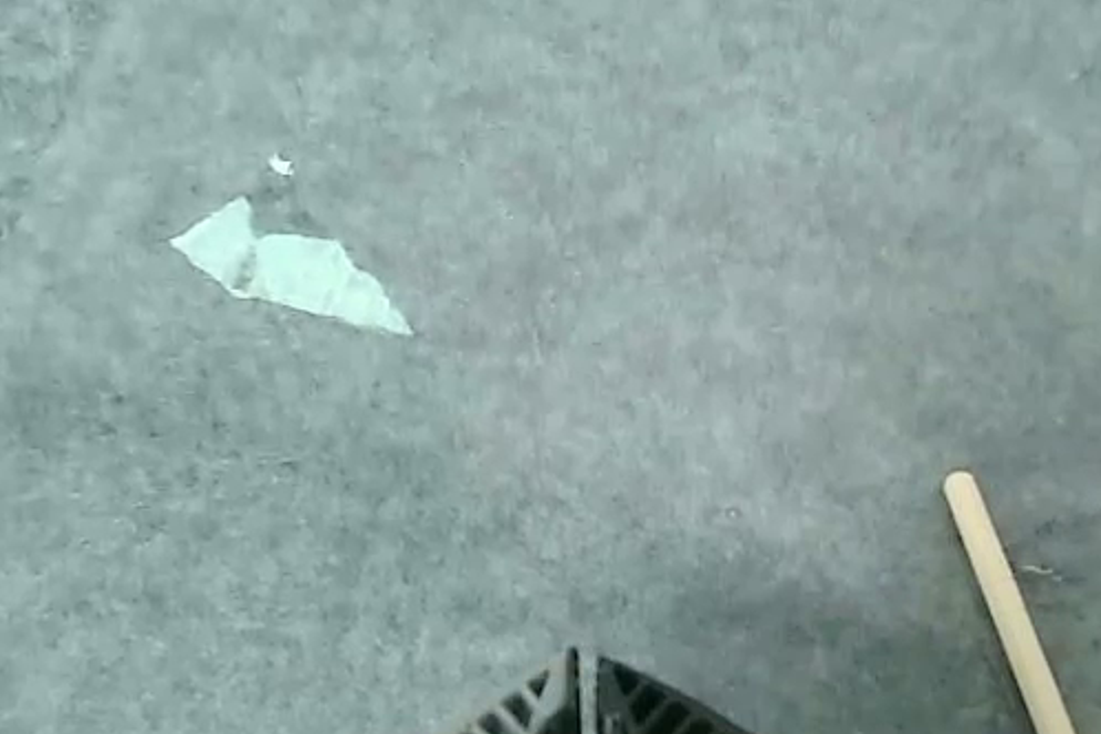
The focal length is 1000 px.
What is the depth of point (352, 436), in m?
0.155
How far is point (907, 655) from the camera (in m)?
0.155
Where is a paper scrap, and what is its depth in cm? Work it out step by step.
Pixel: (286, 264)
Opposite edges: (193, 224), (410, 328)
Apparent size = √((410 - 193)² + (328 - 224)²) = 241 px
Actual size ≈ 3.8 cm
Distance from the camera = focal length × actual size / apparent size = 1000 × 3.8 / 241 = 15.8 cm
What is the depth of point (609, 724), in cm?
11.6
